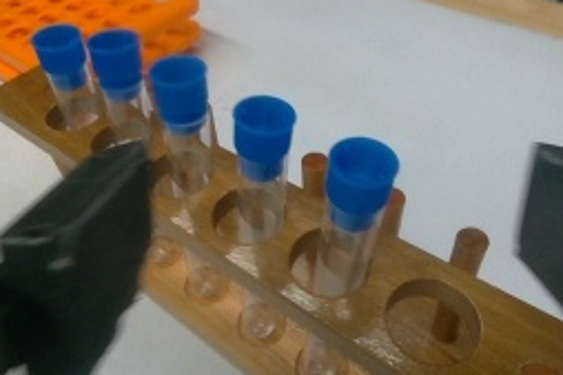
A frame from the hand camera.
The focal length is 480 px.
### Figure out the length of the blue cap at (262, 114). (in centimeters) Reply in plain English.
The overall length of the blue cap at (262, 114) works out to 2.3 cm.

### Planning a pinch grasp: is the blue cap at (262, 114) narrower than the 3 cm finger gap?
Yes.

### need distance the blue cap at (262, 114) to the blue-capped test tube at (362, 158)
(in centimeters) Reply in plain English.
Between the blue cap at (262, 114) and the blue-capped test tube at (362, 158), the distance is 3.0 cm.

